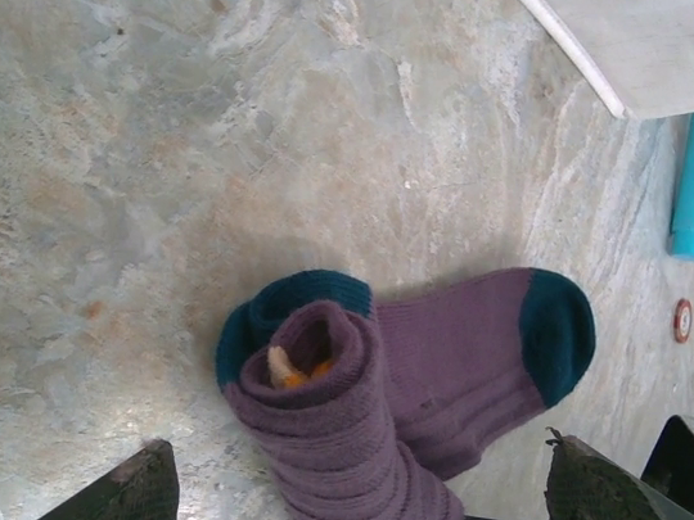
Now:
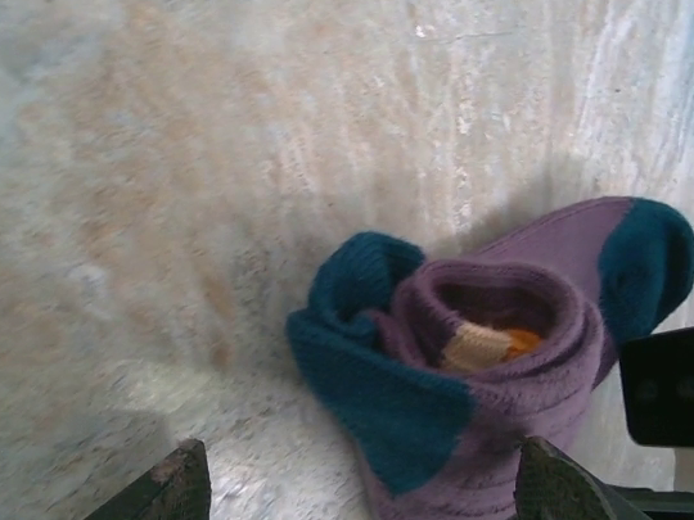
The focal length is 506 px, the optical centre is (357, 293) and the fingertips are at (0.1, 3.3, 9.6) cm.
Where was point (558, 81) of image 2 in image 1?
[510, 214]
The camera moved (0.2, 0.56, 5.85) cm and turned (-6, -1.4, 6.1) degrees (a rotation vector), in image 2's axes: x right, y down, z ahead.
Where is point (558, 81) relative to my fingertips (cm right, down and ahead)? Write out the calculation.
Same point in image 1: (510, 214)
Lens distortion: small
With the camera's turn undone = (510, 214) rotated by (6, 1.4, -6.1) degrees = (515, 141)
Parallax in y = 141 - 81 = 60 px
Pixels from centre = 141 - 293 = -152 px
Depth = (focal length * move down - pixels from centre * move ahead) / parallax = (506 * 0.56 - (-152) * 5.85) / 60 = (283.36 - (-889.2)) / 60 = 1172.56 / 60 = 19.5 cm
Right of the camera: about 7.9 cm
Down from the camera: about -8.3 cm
Offset = (right, down, depth) - fingertips = (7.9, -8.3, 19.5) - (0.1, 3.3, 9.6) = (7.8, -11.6, 9.9) cm
Is that point where the fingertips would close? no
